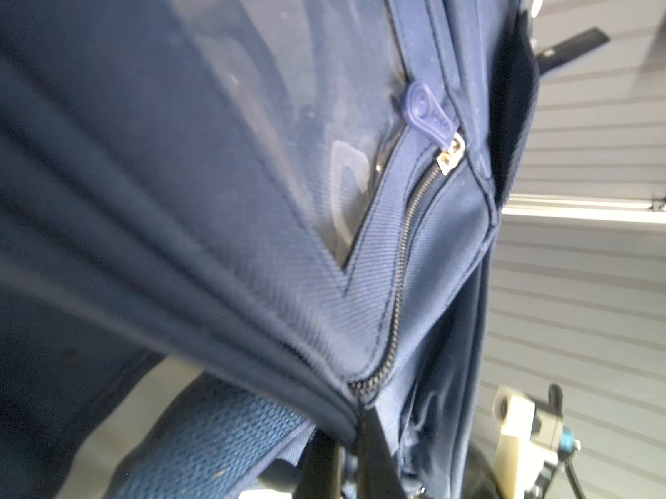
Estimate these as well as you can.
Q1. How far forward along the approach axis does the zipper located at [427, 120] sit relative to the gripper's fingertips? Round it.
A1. Close to 0.04 m.

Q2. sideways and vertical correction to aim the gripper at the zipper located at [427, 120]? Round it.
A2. Move 0.03 m to the right and 0.08 m up.

